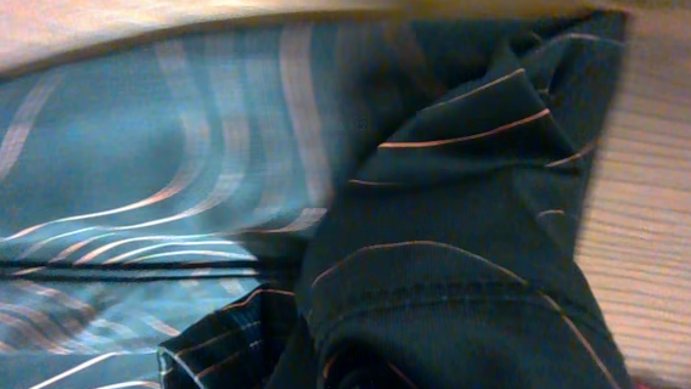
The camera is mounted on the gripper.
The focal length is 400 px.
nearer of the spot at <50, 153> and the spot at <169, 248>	spot at <50, 153>
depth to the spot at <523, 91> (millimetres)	113
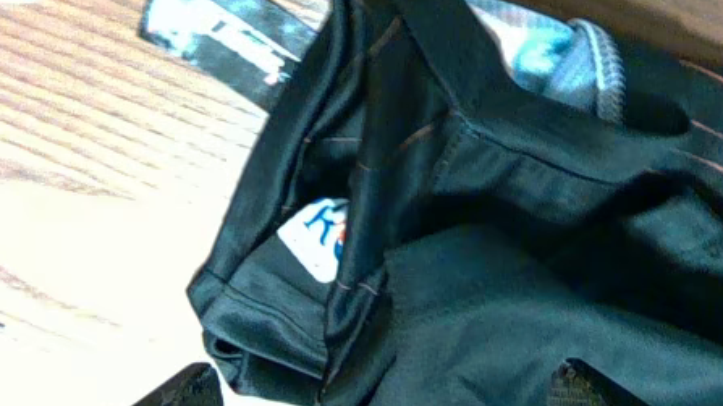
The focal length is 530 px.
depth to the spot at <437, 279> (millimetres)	130
